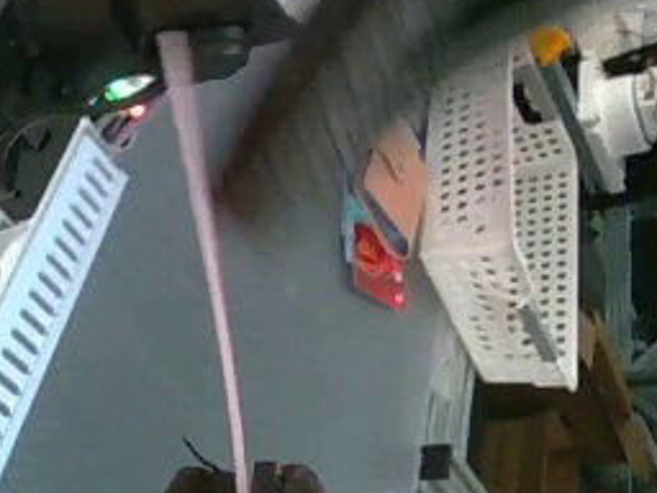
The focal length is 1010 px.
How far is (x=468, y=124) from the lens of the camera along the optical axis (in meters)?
0.88

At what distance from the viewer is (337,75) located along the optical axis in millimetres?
95

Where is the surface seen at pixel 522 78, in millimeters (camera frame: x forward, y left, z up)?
(1063, -201, 177)

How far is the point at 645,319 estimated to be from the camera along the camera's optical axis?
3565 millimetres

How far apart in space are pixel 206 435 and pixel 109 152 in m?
0.17

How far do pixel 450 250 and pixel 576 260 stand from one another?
0.17 m

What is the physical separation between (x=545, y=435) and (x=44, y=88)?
2677 mm

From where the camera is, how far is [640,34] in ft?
4.88

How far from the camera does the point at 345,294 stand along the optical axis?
736 mm

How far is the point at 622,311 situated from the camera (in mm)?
3407

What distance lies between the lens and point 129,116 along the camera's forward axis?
54.3 centimetres

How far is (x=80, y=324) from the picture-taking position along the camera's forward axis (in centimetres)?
48.8

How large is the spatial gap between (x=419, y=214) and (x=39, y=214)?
422 millimetres

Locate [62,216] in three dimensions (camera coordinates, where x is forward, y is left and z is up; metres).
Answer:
(0.487, 0.131, 0.015)

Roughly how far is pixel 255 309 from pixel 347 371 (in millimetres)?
120

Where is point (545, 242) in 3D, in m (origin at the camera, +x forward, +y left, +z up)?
(0.958, -0.199, 0.006)

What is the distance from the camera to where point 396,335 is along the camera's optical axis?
0.80 meters
